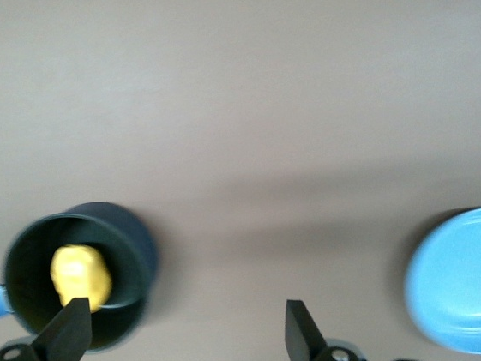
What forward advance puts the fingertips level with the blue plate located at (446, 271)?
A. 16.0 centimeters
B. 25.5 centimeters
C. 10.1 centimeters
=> B. 25.5 centimeters
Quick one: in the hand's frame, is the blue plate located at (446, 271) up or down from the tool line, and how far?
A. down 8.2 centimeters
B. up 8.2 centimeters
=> A. down 8.2 centimeters
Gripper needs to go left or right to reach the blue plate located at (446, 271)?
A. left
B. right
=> B. right
